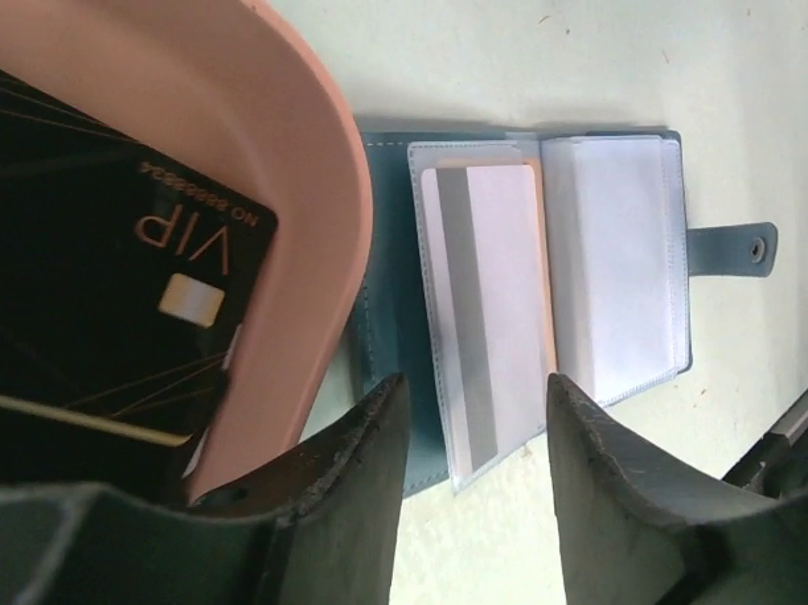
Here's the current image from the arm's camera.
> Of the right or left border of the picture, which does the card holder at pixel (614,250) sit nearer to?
right
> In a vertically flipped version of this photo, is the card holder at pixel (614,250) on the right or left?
right
